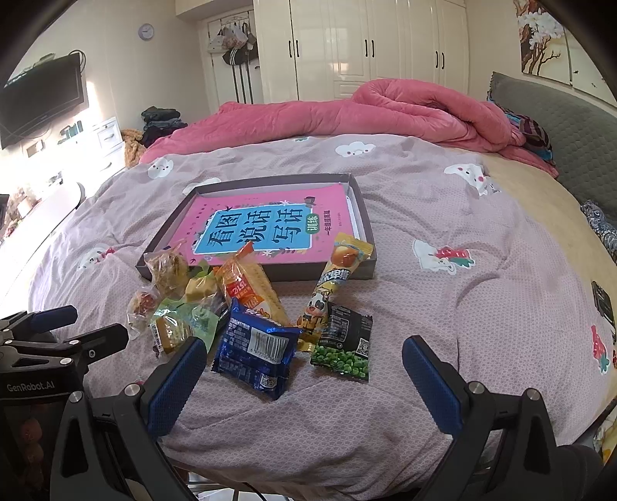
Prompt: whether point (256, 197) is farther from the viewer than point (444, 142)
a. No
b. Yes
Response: a

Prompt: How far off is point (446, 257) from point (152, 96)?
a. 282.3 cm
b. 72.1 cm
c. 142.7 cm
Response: a

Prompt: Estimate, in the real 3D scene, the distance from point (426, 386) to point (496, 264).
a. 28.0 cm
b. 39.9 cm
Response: a

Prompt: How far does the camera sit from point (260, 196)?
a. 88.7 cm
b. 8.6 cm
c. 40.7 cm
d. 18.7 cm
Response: c

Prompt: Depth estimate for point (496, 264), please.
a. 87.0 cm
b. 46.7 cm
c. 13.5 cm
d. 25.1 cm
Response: d

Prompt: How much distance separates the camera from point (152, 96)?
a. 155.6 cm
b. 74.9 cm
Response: a

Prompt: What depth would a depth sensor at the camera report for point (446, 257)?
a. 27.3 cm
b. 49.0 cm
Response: a

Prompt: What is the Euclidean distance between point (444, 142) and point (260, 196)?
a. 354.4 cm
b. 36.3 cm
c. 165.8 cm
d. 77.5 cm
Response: d

